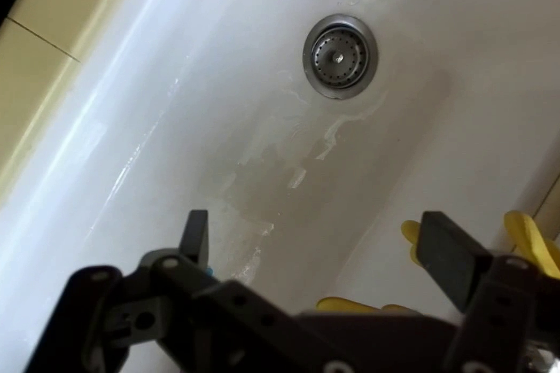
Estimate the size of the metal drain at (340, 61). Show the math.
Physical size: about 11.2 cm
Endpoints: (340, 14), (340, 99)
Size in the image = 99 - 14 = 85 px
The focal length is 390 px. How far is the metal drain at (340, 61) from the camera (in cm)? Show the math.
Depth = focal length * physical size / size in the image = 390 * 11.2 / 85 = 51.4 cm
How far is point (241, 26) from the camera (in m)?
0.492
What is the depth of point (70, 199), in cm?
46.9
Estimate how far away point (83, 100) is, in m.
0.322
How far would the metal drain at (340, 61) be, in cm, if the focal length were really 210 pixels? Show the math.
Depth = focal length * physical size / size in the image = 210 * 11.2 / 85 = 27.7 cm
